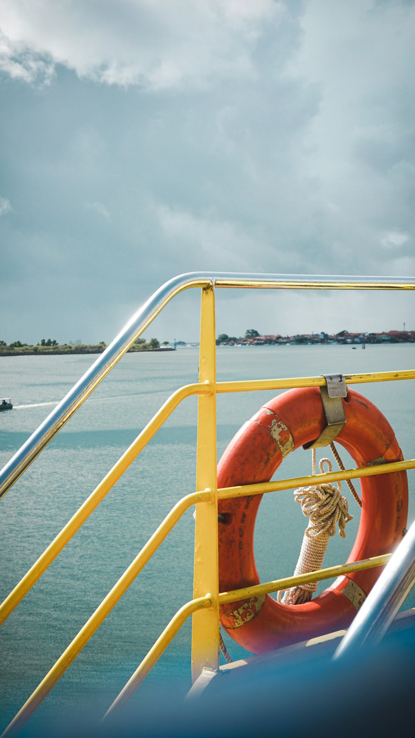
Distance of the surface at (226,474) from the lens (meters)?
1.725 meters

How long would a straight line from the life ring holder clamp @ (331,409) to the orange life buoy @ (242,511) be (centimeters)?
36.6 centimeters

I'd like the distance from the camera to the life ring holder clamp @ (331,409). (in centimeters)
183.6 centimeters

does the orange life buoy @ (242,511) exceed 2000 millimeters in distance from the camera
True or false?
False

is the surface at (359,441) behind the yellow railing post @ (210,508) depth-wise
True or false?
True

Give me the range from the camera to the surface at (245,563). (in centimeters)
172.6 centimeters

